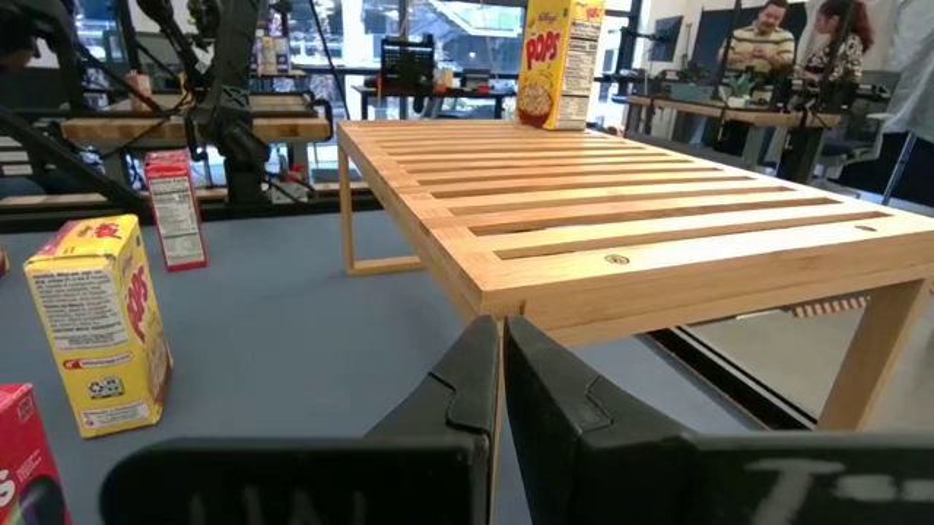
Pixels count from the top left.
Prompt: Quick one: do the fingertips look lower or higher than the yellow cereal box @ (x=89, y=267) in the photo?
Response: lower

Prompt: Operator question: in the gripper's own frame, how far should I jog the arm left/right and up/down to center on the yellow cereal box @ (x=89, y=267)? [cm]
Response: left 21.7, down 4.0

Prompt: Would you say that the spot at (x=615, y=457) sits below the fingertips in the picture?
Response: yes

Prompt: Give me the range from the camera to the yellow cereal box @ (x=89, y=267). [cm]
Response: 25.9

